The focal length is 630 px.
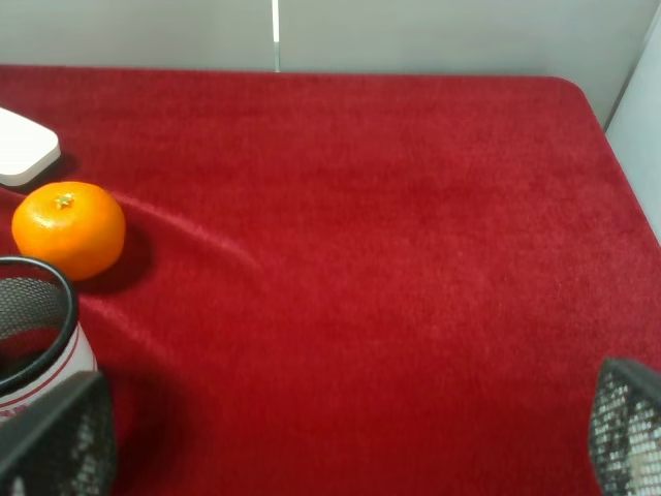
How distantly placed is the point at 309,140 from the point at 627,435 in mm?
515

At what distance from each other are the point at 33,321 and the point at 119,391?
0.069m

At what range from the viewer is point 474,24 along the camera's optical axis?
2.200 ft

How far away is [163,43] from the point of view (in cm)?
66.3

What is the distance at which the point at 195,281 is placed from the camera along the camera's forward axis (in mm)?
476

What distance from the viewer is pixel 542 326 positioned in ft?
1.536

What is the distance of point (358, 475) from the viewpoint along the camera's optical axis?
38.6 centimetres

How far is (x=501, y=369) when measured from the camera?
44.1 centimetres

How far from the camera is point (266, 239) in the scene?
50.9 cm

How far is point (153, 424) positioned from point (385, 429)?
0.484 ft

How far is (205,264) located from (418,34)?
14.09 inches

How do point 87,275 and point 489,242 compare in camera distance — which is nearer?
point 87,275

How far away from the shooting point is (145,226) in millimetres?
509

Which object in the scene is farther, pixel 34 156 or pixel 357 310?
pixel 34 156

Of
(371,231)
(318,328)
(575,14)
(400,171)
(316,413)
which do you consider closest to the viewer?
(316,413)

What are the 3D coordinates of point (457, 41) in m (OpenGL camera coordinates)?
(0.134, 0.223, -0.684)

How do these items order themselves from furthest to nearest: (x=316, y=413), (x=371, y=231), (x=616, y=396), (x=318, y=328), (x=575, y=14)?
(x=575, y=14)
(x=371, y=231)
(x=318, y=328)
(x=316, y=413)
(x=616, y=396)

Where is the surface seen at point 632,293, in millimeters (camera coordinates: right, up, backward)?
(233, -35, -494)

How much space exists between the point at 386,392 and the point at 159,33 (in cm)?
44.7

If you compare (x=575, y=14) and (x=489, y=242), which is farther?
(x=575, y=14)

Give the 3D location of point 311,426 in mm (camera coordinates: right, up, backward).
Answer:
(-14, -114, -405)

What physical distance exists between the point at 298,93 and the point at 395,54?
0.126 m

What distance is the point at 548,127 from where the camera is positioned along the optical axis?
628 mm
